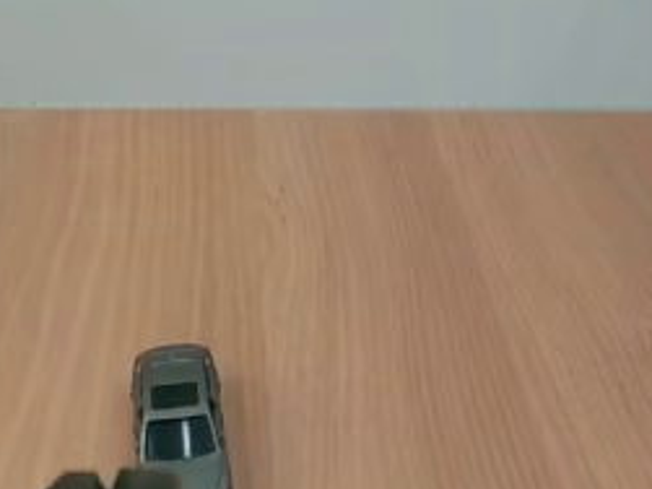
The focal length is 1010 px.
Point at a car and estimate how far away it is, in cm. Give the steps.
Position in the image: (175, 381)
Edges: (136, 446), (224, 434)
Span in pixels = √((224 − 136)² + (446 − 434)²) = 89 px
True span ≈ 2.5 cm
Depth = focal length × true span / span in pixels = 1010 × 2.5 / 89 = 28.4 cm
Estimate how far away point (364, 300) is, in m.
0.36
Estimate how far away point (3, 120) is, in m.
0.47
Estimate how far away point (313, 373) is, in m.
0.33
